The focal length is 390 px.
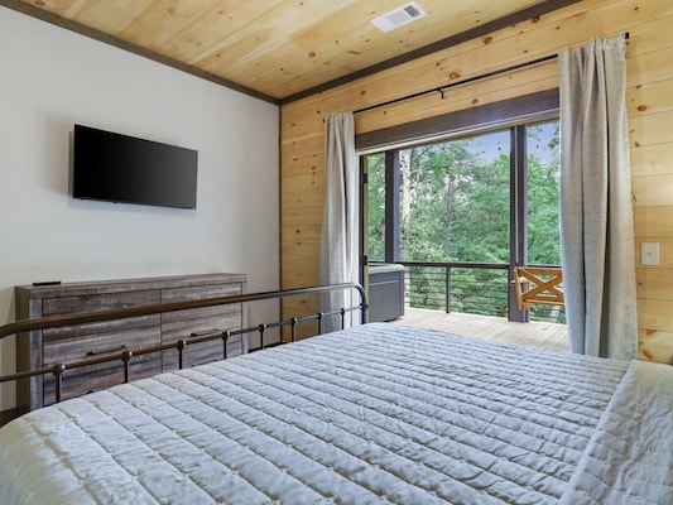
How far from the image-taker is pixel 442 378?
4.25ft

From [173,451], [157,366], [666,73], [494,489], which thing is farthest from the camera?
[157,366]

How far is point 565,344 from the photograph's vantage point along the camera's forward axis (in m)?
3.72

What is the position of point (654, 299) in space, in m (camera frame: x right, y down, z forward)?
(1.73, 0.26, 2.07)

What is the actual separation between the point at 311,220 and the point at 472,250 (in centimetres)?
423

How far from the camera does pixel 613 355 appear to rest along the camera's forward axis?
2060 millimetres

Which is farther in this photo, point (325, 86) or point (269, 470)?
point (325, 86)

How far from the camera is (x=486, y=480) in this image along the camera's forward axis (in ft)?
2.37

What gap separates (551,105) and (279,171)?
8.59 ft

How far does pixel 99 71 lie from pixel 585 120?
10.7 ft

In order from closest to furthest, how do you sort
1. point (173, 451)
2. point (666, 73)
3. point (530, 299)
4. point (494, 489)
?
1. point (494, 489)
2. point (173, 451)
3. point (666, 73)
4. point (530, 299)

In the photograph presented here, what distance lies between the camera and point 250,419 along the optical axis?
1.01 meters

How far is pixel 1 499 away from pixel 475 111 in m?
2.92

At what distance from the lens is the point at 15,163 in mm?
2596

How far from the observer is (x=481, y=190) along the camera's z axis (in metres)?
6.88

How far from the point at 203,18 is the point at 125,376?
92.4 inches

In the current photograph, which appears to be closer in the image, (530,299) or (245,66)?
(245,66)

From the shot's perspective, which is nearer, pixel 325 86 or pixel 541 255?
pixel 325 86

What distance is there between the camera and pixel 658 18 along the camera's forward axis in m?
2.03

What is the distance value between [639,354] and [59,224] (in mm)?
3695

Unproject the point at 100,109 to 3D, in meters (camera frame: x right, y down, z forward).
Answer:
(-1.71, -1.04, 2.94)

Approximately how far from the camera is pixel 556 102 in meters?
2.34

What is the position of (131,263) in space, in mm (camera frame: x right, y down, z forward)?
(-1563, 82, 3099)
